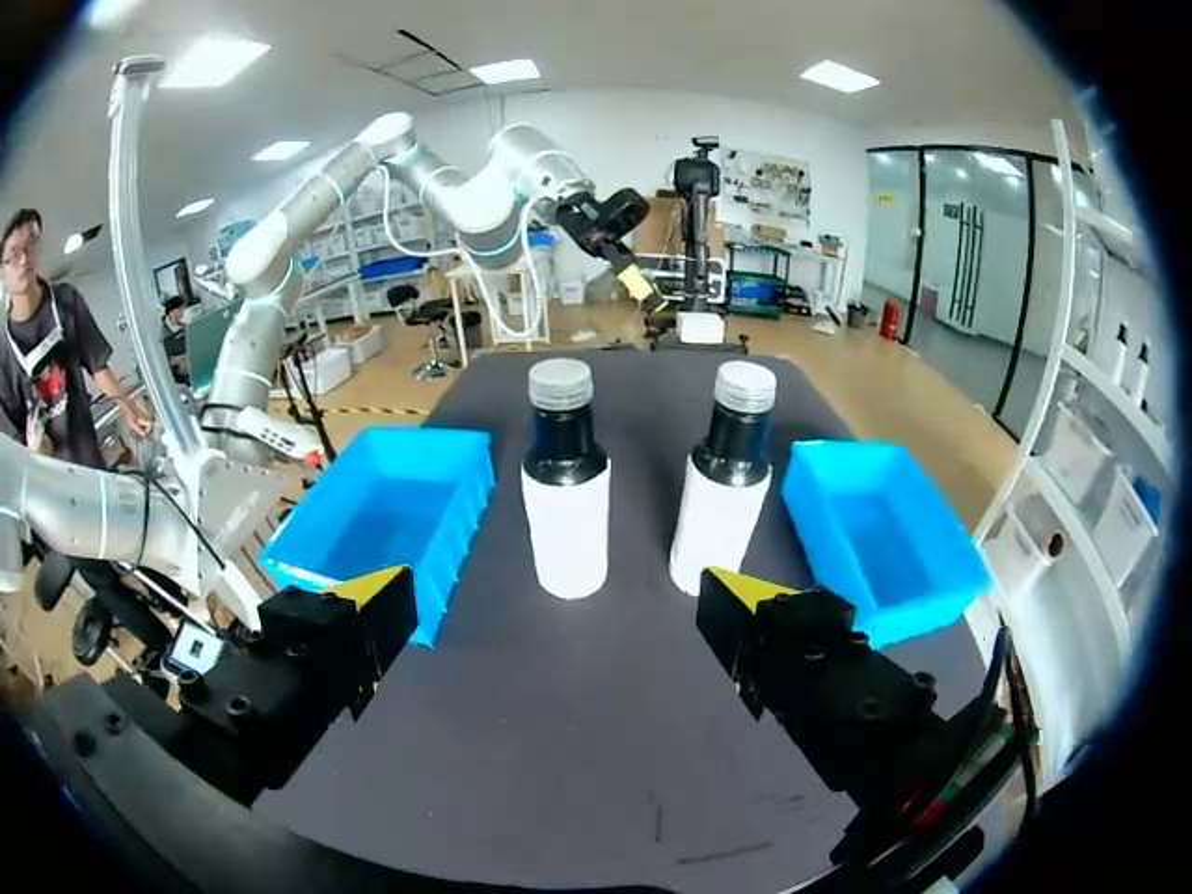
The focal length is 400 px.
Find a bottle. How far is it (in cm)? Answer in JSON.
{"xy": [727, 485], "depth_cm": 24.9}
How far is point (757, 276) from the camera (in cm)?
362.8
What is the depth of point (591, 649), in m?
0.280
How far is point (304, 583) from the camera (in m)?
0.241
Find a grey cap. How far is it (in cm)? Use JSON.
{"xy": [561, 382], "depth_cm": 23.1}
